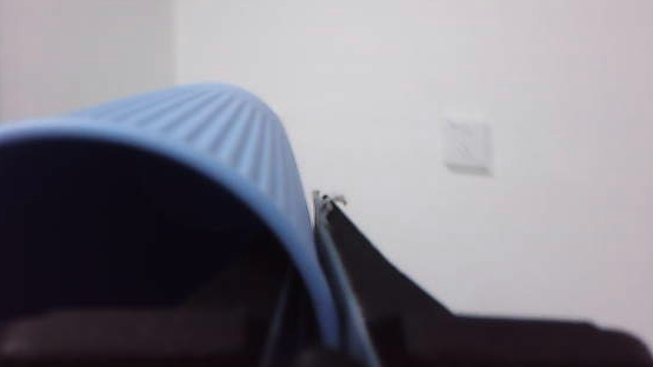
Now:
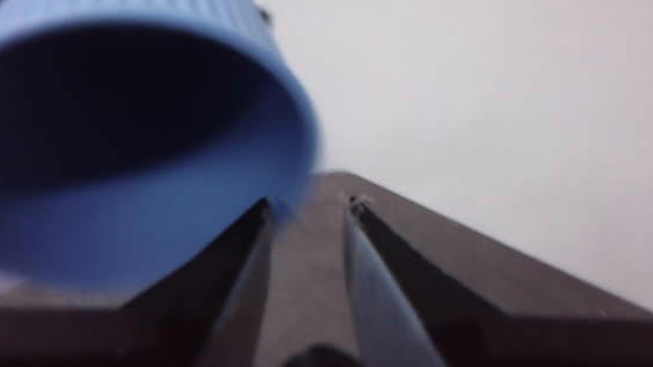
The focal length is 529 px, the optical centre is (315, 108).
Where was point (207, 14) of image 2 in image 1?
moved
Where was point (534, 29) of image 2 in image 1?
[485, 206]
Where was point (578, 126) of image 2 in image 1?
[534, 297]
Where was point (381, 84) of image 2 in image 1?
hidden
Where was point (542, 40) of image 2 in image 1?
[493, 216]
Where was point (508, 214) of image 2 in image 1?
out of view
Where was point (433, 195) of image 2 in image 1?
out of view
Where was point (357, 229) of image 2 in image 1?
on the gripper
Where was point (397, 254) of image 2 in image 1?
on the gripper
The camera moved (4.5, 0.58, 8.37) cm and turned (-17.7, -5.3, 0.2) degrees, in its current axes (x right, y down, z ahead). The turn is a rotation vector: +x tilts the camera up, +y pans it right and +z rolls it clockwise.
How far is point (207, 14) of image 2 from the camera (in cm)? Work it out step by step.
Match in image 1: it moved, so can't triangulate
Estimated depth ≈ 10.2 cm
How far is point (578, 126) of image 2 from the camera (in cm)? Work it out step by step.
Match in image 1: (534, 297)
Lens distortion: small
Corrected for the turn = (534, 297) rotated by (17.7, 5.3, -0.2) degrees = (579, 129)
Shift in y = 129 - 126 = 3 px, too small to triangulate
Estimated depth ≈ 80.3 cm
